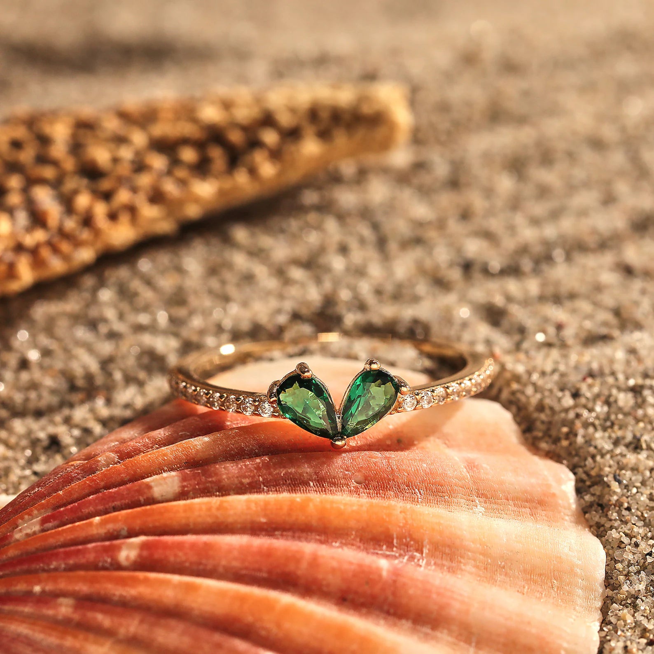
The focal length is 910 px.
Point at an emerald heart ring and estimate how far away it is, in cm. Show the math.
Position in the image: (316, 395)
Edges: (172, 387), (491, 379)
Size in the image = √((491 − 172)² + (387 − 379)²) = 319 px
Real size ≈ 1.9 cm
Depth = focal length × real size ÷ size in the image = 910 × 1.9 ÷ 319 = 5.4 cm
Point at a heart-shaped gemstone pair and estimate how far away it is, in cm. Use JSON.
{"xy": [323, 409], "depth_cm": 5.1}
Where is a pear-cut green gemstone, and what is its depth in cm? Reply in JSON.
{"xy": [368, 401], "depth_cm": 5.2}
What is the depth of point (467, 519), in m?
0.049
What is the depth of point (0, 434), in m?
0.061
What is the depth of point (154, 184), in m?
0.073
